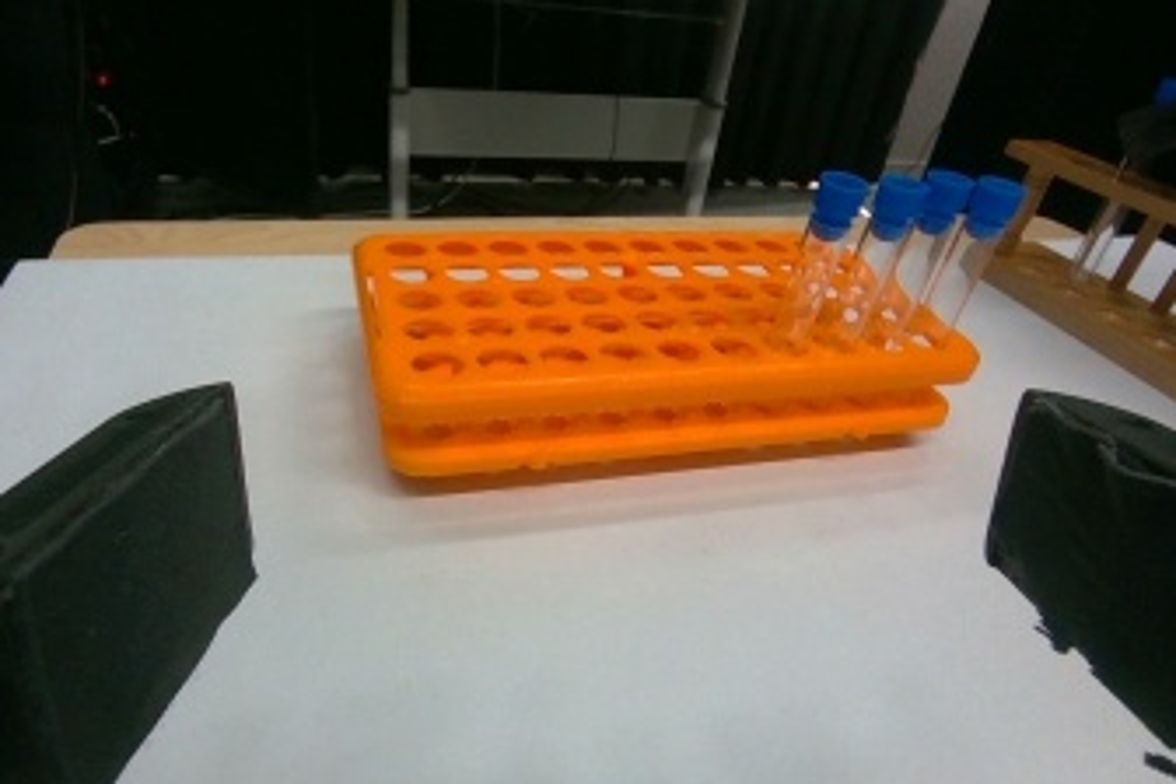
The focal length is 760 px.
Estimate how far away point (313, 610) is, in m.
0.23
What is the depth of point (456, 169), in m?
2.25
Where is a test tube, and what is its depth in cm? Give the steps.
Pixel: (995, 197)
Edges: (930, 330), (1005, 180)
Apparent size = √((1005 - 930)² + (330 - 180)²) = 168 px
Actual size ≈ 6.1 cm
Distance = focal length × actual size / apparent size = 760 × 6.1 / 168 = 27.6 cm
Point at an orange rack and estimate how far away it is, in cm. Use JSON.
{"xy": [575, 348], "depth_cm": 27.8}
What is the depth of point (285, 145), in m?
1.63
